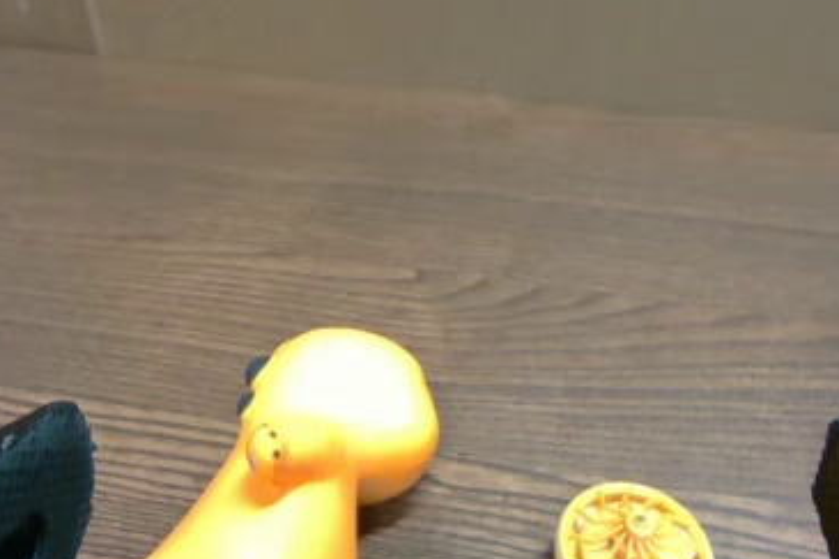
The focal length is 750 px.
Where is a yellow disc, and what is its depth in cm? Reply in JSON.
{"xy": [628, 539], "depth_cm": 24.6}
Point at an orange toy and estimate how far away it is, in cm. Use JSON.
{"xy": [336, 438], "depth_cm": 23.1}
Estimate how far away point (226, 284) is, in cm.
39.4
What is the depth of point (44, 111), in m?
0.568
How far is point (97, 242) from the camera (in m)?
0.421
